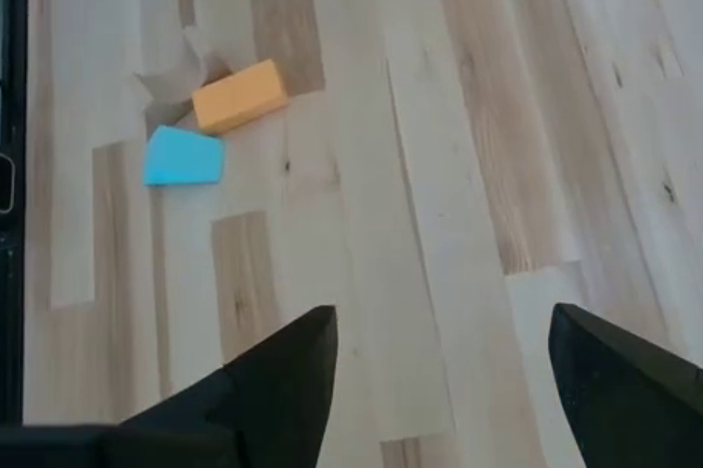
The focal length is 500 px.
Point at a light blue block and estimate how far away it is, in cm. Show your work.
Position in the image: (183, 161)
Endpoints: (147, 155), (223, 155)
Size in the image = 223 − 147 = 76 px
Physical size ≈ 4.7 cm
Depth = focal length × physical size ÷ size in the image = 500 × 4.7 ÷ 76 = 30.9 cm
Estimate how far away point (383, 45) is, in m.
0.337
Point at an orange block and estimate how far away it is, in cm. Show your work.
Position in the image: (248, 93)
Endpoints: (196, 116), (282, 80)
Size in the image = √((282 − 196)² + (116 − 80)²) = 93 px
Physical size ≈ 6.2 cm
Depth = focal length × physical size ÷ size in the image = 500 × 6.2 ÷ 93 = 33.3 cm
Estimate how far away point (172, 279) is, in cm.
32.5
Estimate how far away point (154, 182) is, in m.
0.335
